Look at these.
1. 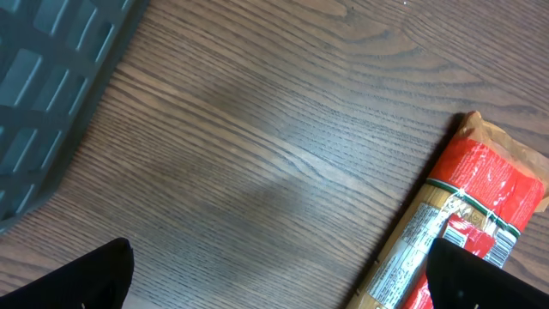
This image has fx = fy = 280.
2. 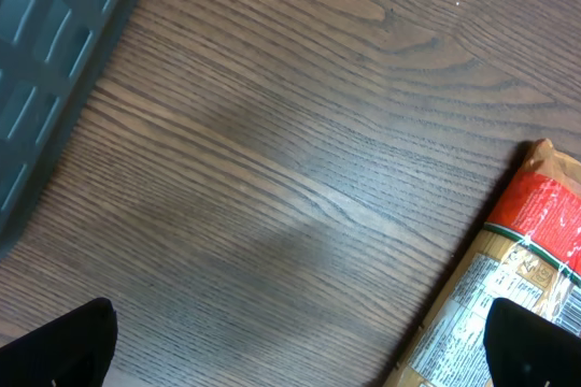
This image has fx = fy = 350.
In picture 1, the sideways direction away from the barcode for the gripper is left.
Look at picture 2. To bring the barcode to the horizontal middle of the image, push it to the left.
